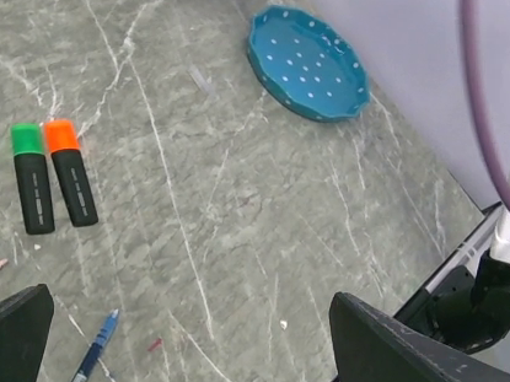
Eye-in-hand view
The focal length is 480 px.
<question>If the gripper and the orange cap near (59, 130) were listed in the camera's left-to-right order, would the orange cap near (59, 130) come first? Return JSON.</question>
<answer>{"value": "yes"}</answer>
<question>If this photo were mirrored left to right, would the green cap near (27, 135) end up on the left half? Return JSON.</question>
<answer>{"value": "no"}</answer>
